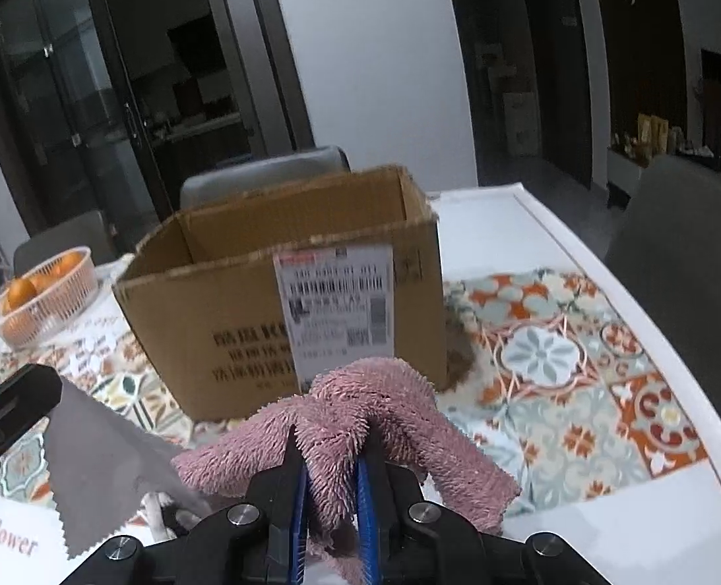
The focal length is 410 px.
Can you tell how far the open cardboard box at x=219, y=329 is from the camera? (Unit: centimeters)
The open cardboard box at x=219, y=329 sits about 27.3 cm away.

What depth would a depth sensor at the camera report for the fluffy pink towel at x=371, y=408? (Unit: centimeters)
Maybe 11.9 cm.

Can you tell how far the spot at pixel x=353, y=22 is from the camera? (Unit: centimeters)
118.3 cm, roughly.

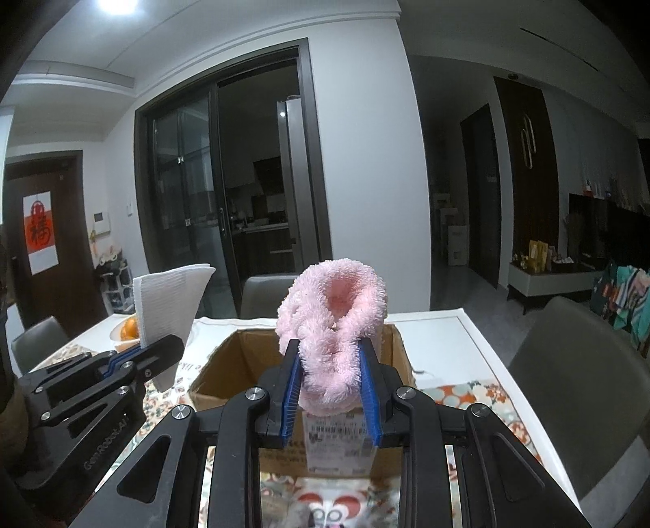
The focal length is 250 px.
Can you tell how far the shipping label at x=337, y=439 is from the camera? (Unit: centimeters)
The shipping label at x=337, y=439 sits about 20.5 cm away.

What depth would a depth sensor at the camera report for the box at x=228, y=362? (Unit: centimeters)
Maybe 31.1 cm.

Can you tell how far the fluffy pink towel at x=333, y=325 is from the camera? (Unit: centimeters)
12.5 cm, roughly.

